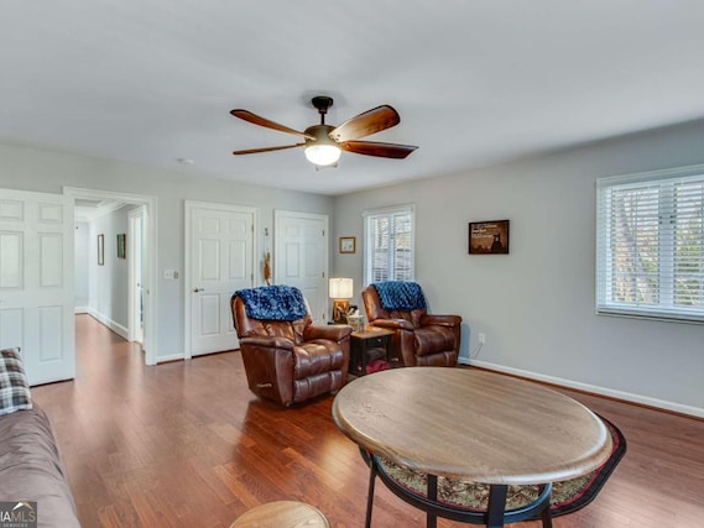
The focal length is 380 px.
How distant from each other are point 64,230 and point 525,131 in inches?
176

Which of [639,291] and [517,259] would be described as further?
[517,259]

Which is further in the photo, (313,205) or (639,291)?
(313,205)

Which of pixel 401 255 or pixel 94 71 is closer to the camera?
pixel 94 71

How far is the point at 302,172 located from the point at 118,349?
3.55 meters

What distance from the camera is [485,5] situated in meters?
1.63

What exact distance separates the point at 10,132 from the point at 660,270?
560cm

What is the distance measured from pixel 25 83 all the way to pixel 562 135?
3903 millimetres

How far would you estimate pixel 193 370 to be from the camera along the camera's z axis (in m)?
4.31

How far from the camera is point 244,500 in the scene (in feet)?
6.45

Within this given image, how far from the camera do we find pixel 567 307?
370 cm

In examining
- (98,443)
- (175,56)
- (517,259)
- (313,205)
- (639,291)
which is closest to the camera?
(175,56)

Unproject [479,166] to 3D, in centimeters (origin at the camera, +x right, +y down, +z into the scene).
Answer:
(145, -111, 431)

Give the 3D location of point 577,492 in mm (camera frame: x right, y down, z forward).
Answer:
(1201, 1221, 2022)

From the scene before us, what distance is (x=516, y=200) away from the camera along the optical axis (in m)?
4.09

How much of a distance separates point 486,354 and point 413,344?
1.01 m

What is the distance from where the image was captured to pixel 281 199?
565 centimetres

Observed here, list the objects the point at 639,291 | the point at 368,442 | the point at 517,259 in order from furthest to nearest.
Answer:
the point at 517,259 → the point at 639,291 → the point at 368,442

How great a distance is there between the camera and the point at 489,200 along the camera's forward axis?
433 centimetres

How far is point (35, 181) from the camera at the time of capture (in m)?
3.77

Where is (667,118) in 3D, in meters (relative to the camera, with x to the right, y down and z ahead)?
(2.36, -1.09, 2.83)

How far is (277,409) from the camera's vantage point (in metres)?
3.18

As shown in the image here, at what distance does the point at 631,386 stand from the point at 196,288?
4.74 meters
